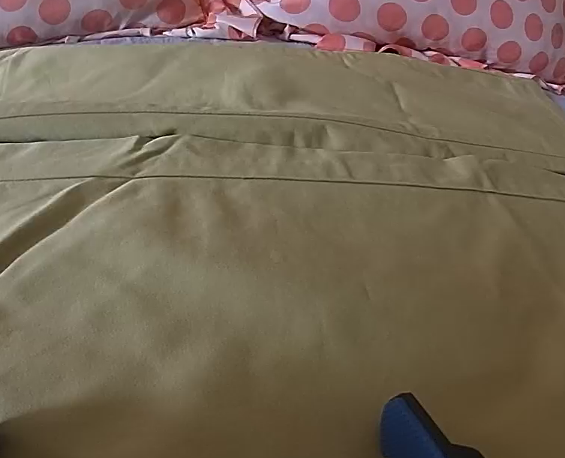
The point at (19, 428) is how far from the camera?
Roughly 9.6 cm.
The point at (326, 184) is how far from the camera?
Roughly 19.7 cm.
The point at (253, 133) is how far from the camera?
Roughly 22.2 cm.
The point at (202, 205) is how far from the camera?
Roughly 17.5 cm.
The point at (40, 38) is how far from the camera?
Roughly 34.6 cm.
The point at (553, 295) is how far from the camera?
Roughly 16.7 cm.
